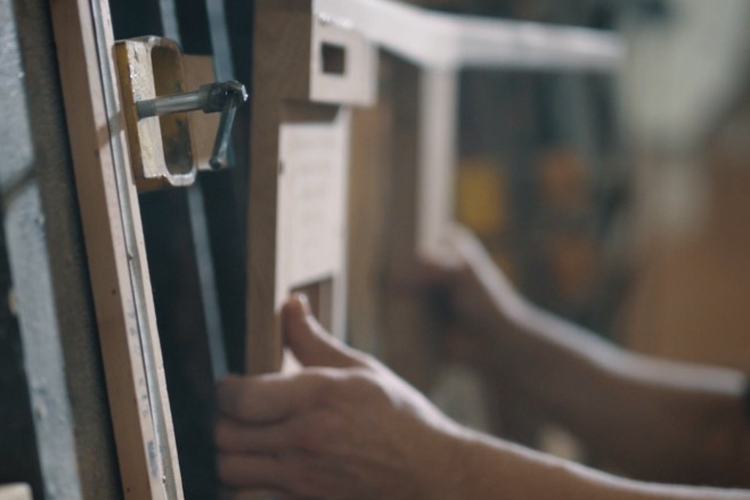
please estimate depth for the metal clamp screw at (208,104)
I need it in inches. The camera is 35.2 in from the metal clamp screw at (208,104).
